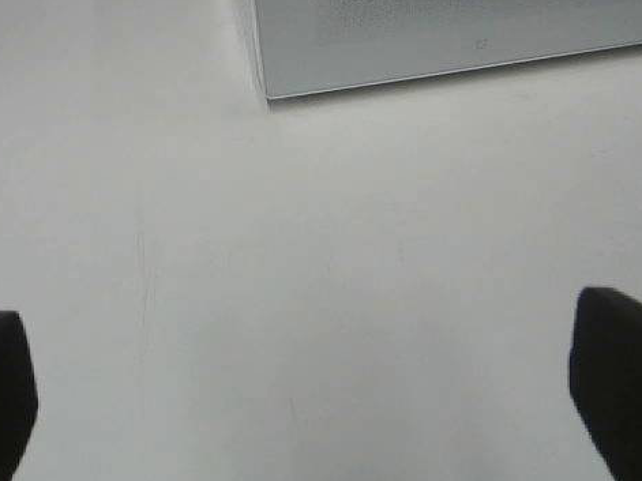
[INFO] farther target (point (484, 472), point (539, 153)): point (539, 153)
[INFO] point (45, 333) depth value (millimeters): 420
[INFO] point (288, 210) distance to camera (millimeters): 473
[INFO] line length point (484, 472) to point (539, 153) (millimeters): 239
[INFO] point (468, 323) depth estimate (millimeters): 417
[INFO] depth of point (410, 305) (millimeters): 425
